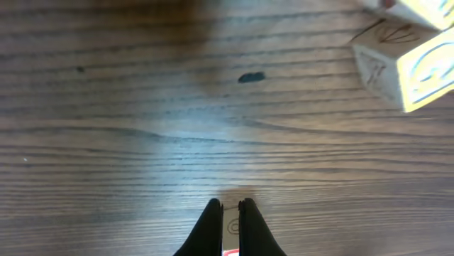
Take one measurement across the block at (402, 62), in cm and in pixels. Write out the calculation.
Real size ≈ 3.6 cm
Opposite edges: (402, 23), (402, 110)
Size in the image = 110 - 23 = 87 px
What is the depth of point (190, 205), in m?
0.159
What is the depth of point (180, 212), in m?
0.162
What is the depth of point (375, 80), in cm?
10.8
